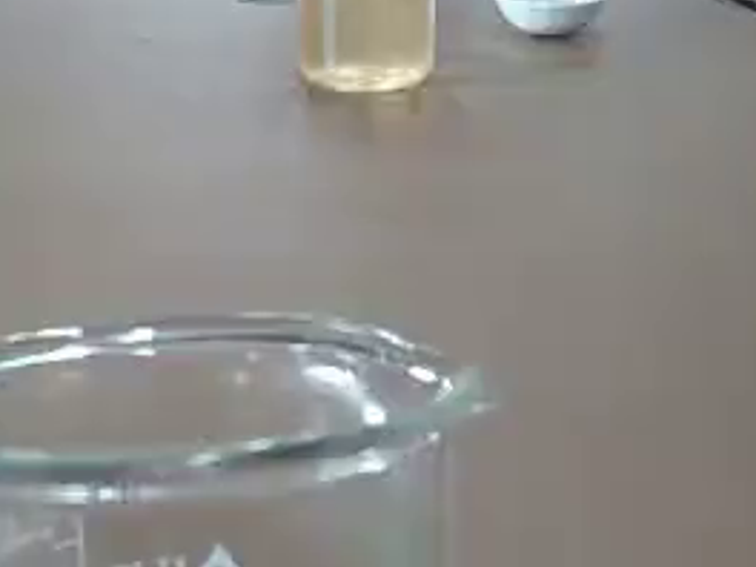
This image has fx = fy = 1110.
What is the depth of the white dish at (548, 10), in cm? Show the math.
Physical size ≈ 6.0 cm
Edges: (499, 8), (602, 8)
Size in the image = 602 − 499 = 103 px
Distance = focal length × physical size ÷ size in the image = 1110 × 6.0 ÷ 103 = 64.7 cm
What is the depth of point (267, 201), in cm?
39.9
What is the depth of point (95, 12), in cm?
82.8
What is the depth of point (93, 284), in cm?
33.1
